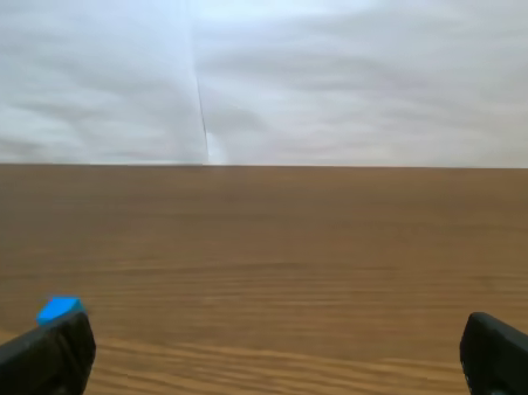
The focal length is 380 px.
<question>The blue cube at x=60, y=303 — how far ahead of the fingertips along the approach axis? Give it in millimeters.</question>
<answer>Approximately 192 millimeters</answer>
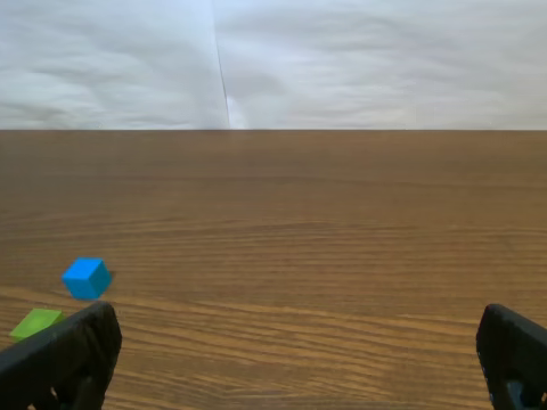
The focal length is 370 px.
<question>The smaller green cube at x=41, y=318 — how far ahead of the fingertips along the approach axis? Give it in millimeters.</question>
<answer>Approximately 137 millimeters</answer>
